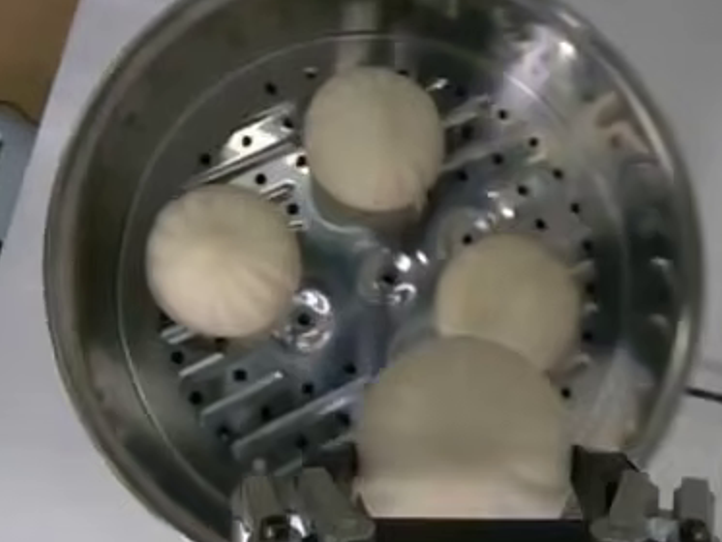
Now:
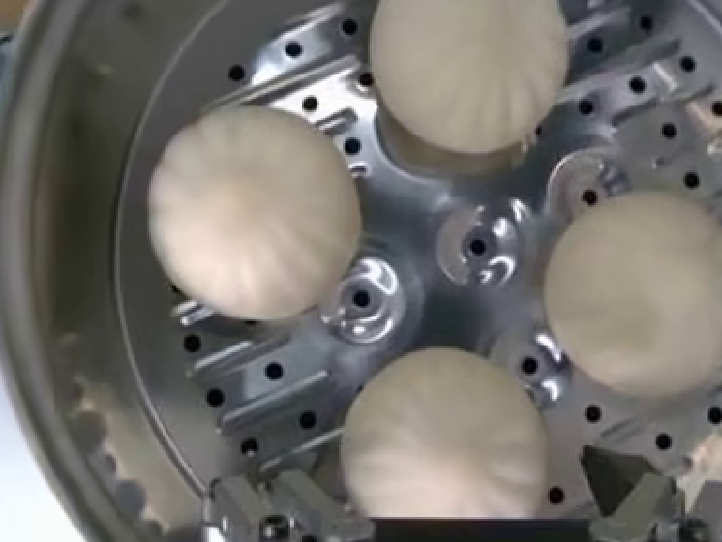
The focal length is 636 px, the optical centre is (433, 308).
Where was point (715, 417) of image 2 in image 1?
[565, 394]
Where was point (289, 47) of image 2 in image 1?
[243, 139]
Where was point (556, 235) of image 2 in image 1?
[444, 267]
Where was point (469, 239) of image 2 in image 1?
[380, 272]
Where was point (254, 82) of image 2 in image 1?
[218, 165]
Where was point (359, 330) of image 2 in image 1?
[302, 341]
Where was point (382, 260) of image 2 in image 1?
[317, 290]
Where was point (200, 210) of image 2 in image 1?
[186, 260]
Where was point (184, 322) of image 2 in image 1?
[171, 342]
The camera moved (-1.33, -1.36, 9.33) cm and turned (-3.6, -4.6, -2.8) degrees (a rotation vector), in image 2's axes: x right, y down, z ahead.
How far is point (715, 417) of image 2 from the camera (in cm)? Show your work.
Same point in image 1: (565, 394)
Lens distortion: small
Without the rotation = (565, 394) rotated by (3.6, 4.6, 2.8) degrees = (615, 363)
Parallax in x = 615 - 715 = -100 px
Pixels from centre = 615 - 433 = 182 px
Depth = (focal length · move right - pixels from centre · move ahead) / parallax = (636 · (-1.33) - 182 · 9.33) / (-100) = (-845.88 - 1698.06) / (-100) = -2543.94 / (-100) = 25.4 cm
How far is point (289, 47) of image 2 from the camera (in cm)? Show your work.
Same point in image 1: (243, 139)
Lens distortion: small
Without the rotation = (243, 139) rotated by (3.6, 4.6, 2.8) degrees = (304, 91)
Parallax in y = 91 - 47 = 44 px
Pixels from centre = 91 - 308 = -217 px
Depth = (focal length · move down - pixels from centre · move ahead) / parallax = (636 · (-1.36) - (-217) · 9.33) / 44 = (-864.96 - (-2024.61)) / 44 = 1159.65 / 44 = 26.4 cm
